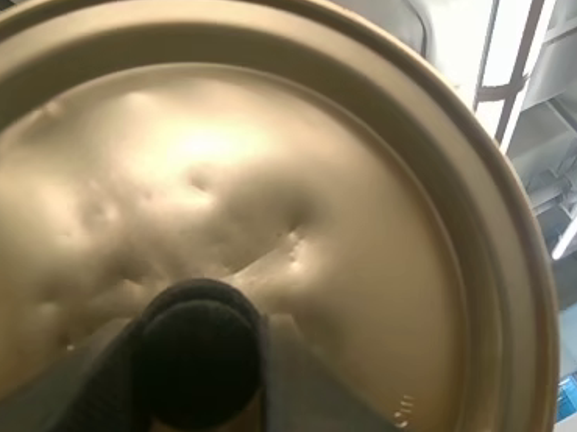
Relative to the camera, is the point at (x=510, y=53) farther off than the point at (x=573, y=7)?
no

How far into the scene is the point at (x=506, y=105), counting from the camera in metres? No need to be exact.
About 2.9 m.

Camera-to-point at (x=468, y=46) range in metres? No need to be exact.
Close to 2.6 m.

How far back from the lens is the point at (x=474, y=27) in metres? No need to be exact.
Roughly 2.5 m from the viewpoint.

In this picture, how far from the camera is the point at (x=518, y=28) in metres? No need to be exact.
Estimated at 2.2 m.

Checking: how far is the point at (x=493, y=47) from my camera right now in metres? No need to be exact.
Approximately 2.3 m.

